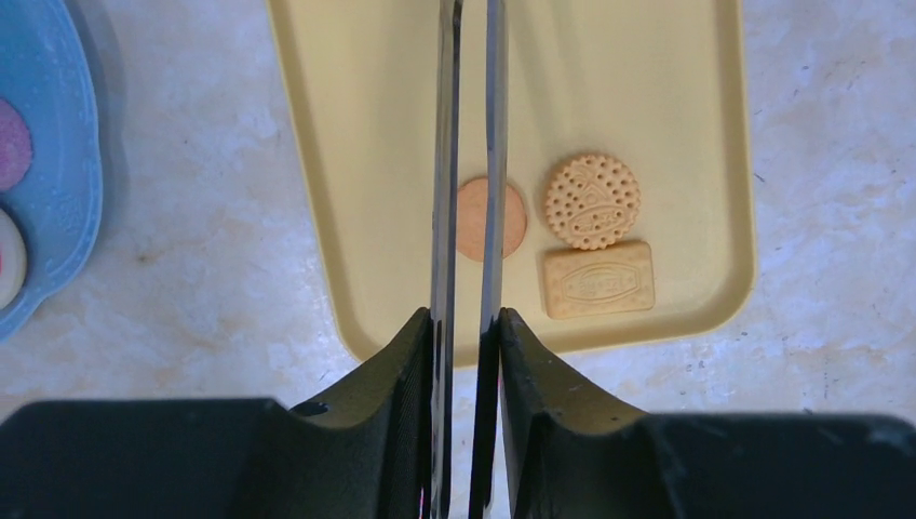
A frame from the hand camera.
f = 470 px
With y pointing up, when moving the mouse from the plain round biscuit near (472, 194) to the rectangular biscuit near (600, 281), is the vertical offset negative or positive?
Negative.
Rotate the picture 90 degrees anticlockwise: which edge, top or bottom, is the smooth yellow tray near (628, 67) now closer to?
Top.
